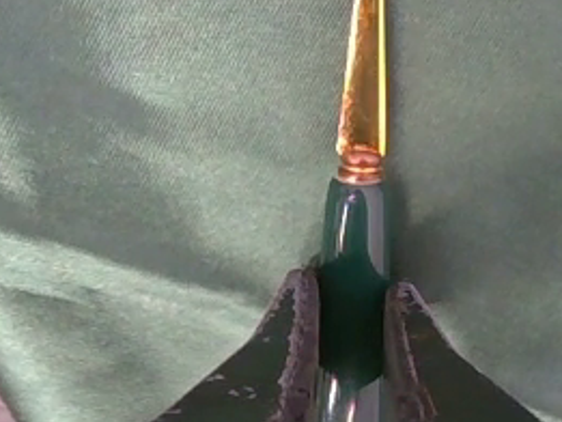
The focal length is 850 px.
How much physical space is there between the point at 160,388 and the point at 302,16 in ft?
0.237

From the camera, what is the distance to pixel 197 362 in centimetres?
15.6

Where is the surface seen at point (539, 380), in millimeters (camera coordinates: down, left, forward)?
(32, -49, 158)

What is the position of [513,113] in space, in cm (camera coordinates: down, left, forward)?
(-1.7, -4.0, 14.1)

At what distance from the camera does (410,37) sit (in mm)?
137

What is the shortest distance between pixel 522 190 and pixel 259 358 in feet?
0.213

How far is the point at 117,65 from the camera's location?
140 millimetres

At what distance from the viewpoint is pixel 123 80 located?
140 millimetres

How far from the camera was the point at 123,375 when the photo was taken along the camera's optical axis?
6.18 inches

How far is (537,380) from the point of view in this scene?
158 millimetres

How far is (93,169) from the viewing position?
14.4 centimetres

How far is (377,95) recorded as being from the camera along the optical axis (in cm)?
13.7

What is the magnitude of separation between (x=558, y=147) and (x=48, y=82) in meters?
0.086

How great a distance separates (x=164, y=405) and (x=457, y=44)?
0.084 metres

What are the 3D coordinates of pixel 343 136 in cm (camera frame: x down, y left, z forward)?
(-1.2, -1.1, 13.9)

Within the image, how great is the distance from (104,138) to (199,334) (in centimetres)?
3.9

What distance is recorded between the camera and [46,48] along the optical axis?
13.8cm

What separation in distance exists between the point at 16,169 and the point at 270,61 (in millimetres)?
46
